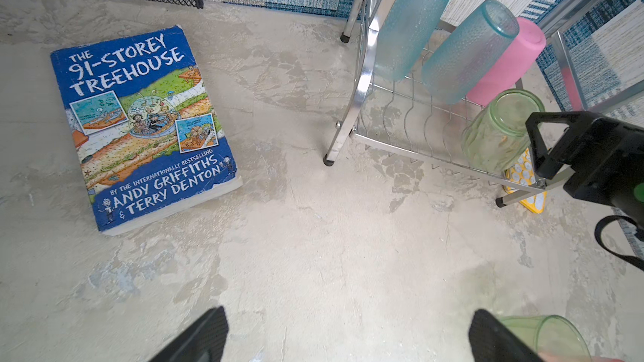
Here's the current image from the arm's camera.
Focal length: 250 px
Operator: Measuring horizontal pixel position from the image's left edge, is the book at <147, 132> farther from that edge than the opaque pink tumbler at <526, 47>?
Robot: No.
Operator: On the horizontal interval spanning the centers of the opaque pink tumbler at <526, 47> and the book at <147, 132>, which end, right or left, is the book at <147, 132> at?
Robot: Left.
